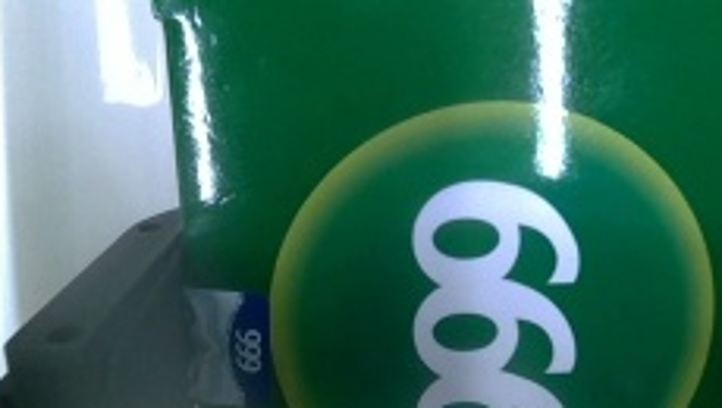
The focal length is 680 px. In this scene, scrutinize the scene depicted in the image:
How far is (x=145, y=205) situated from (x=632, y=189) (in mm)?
224

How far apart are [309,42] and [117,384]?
0.139ft

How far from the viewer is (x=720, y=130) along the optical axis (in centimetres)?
7.7

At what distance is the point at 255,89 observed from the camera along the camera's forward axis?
0.081m

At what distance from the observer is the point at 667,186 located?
7.8cm

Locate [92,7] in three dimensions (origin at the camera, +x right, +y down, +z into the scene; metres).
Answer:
(-0.101, -0.075, 0.266)

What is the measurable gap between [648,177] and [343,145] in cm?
3.6

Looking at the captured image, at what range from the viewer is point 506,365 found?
0.083 m

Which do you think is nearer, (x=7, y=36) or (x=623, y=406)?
(x=623, y=406)

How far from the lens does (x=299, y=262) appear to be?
0.084 meters

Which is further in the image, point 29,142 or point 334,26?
point 29,142

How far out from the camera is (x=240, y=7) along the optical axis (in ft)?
0.261

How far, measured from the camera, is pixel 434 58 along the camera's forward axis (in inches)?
3.06

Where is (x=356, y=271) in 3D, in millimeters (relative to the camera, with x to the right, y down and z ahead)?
(0, 8, 83)

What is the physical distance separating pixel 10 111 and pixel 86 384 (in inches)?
9.24

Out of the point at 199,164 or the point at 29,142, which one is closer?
the point at 199,164

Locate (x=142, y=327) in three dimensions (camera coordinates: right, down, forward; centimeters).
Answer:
(-2.4, 1.4, 7.8)

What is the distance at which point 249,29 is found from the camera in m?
0.080

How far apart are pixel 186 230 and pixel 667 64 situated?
61 millimetres

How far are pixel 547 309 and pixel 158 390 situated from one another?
47 millimetres

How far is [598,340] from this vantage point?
0.082m
